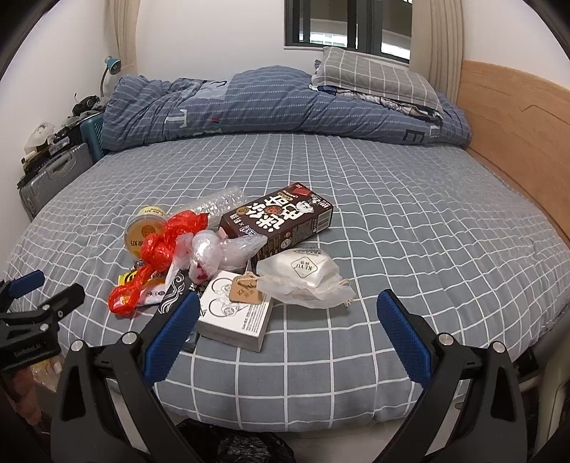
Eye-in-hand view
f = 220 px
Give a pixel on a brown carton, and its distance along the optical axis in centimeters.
[281, 219], 31.1 cm
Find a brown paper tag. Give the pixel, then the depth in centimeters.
[248, 293], 21.8 cm
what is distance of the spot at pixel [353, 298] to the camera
About 26.1 cm.
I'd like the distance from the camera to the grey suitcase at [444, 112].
No grey suitcase visible.
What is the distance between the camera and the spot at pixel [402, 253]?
About 32.6 cm.
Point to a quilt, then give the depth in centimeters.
[285, 107], 79.6 cm
